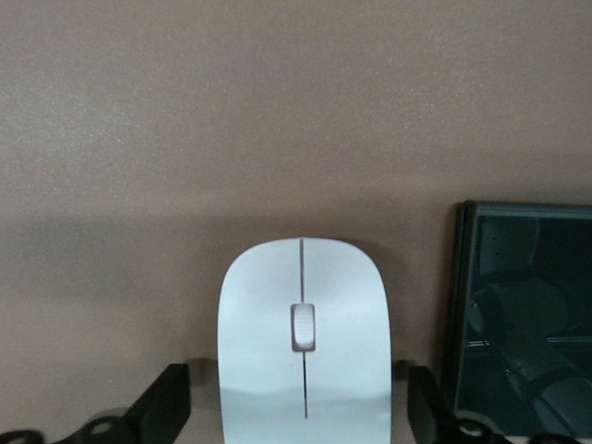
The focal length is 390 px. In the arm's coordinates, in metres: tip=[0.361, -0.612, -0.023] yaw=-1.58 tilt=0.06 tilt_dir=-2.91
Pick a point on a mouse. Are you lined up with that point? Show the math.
Mouse: at (305, 339)
Going straight down, the gripper lands at: (298, 390)
Error right in the picture: about 0.005 m
Error up in the picture: about 0.038 m
Picture right, in the arm's axes = (cos(yaw), sin(yaw)) = (cos(-1.58), sin(-1.58)) = (-0.009, -1.000)
Picture up, in the arm's axes = (-sin(yaw), cos(yaw)) = (1.000, -0.009)
Move = error right * picture right + error up * picture up = 0.005 * (-0.009, -1.000) + 0.038 * (1.000, -0.009) = (0.038, -0.005) m
Goal = tip + move = (0.361, -0.612) + (0.038, -0.005) = (0.399, -0.617) m
Distance to move = sqrt(0.038^2 + (-0.005)^2) = 0.038 m
Lined up (within 0.02 m)? 0.038 >= 0.02, so no
